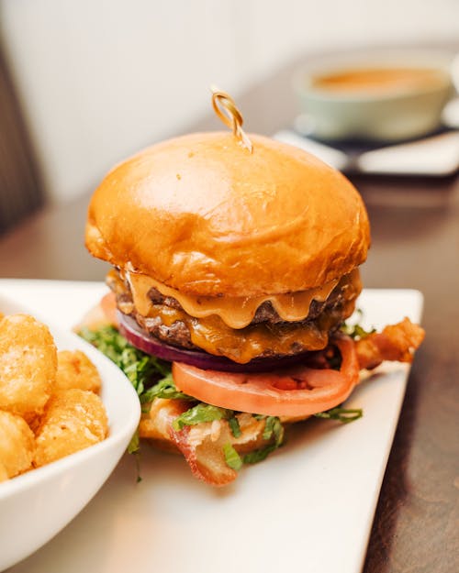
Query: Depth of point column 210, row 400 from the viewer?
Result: ~42.7 centimetres
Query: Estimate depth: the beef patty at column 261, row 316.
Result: ~42.3 centimetres
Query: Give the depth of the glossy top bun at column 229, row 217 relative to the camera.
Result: ~41.1 centimetres
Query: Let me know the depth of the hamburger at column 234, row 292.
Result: ~41.0 centimetres
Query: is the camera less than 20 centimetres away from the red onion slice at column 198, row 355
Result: no
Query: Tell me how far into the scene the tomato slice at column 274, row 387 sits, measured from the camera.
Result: ~43.5 centimetres
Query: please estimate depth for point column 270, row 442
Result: ~44.0 centimetres
